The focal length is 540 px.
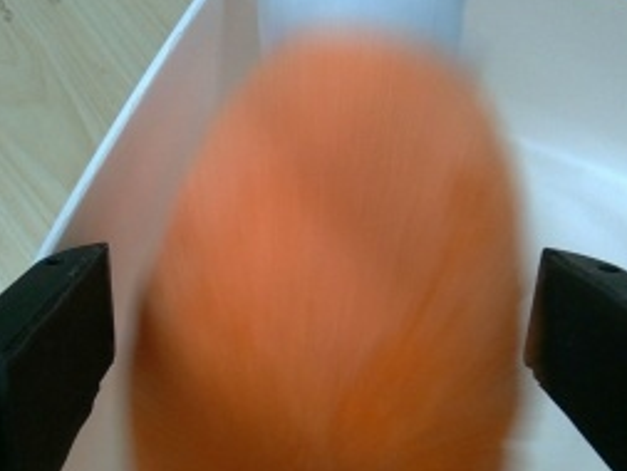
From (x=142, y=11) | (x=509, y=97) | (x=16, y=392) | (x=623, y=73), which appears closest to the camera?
(x=16, y=392)

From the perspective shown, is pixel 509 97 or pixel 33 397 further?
pixel 509 97

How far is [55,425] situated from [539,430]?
0.200m

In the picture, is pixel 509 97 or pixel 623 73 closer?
pixel 623 73

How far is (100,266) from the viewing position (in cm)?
8.7

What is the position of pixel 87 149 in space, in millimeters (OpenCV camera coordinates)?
(-111, -42, 256)

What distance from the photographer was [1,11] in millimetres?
281

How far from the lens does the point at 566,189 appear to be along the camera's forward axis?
252 millimetres

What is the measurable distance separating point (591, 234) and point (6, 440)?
24.4 cm

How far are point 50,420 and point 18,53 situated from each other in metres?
0.266

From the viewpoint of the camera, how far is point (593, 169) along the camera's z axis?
25.3 cm

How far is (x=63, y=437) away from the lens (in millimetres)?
74

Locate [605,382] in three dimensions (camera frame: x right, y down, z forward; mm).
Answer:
(42, 21, 82)

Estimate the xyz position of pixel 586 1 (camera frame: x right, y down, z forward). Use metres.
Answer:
(0.095, -0.082, 0.196)

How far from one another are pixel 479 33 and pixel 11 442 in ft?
0.734

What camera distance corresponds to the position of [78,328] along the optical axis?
0.256ft

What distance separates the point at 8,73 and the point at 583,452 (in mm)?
319

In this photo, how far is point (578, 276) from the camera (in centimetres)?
8.7

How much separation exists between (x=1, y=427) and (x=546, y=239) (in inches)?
9.12

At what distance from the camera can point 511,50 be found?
228 mm

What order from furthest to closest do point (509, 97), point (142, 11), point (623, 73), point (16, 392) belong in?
1. point (142, 11)
2. point (509, 97)
3. point (623, 73)
4. point (16, 392)

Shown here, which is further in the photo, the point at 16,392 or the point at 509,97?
the point at 509,97

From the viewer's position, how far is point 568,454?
0.219m
